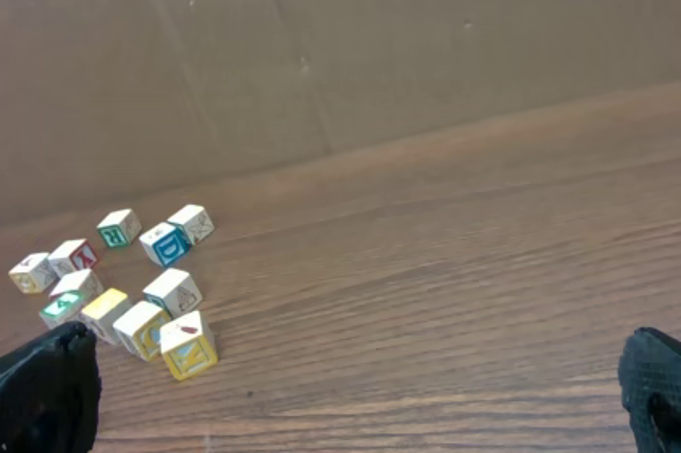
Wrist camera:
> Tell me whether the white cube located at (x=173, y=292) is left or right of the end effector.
Left, no doubt.
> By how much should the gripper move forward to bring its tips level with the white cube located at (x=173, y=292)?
Looks like 27.2 centimetres.
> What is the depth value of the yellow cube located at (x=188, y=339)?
About 36.5 centimetres from the camera.
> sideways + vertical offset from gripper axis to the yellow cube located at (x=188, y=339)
It's 13.0 centimetres to the left and 19.4 centimetres down in the gripper's frame.
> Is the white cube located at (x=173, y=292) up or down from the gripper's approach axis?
In gripper coordinates, the vertical direction toward the white cube located at (x=173, y=292) is down.
